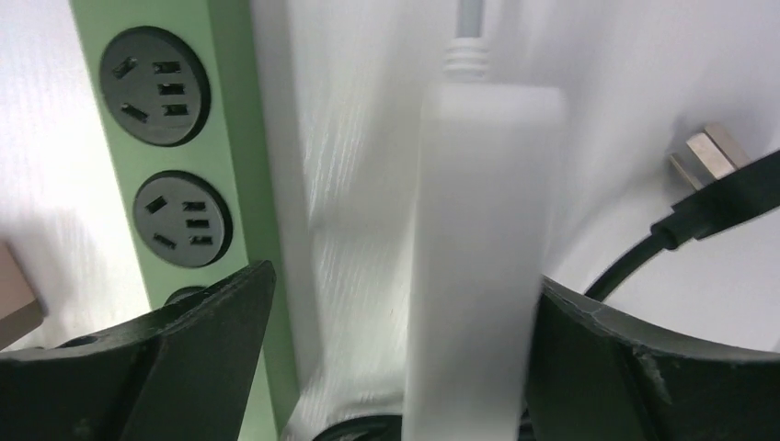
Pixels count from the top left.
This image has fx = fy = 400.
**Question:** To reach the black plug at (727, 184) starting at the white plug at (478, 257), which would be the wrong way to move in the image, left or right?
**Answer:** Left.

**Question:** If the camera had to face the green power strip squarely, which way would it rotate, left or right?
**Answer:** Left.

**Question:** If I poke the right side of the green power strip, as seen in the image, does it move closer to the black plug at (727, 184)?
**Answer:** No.

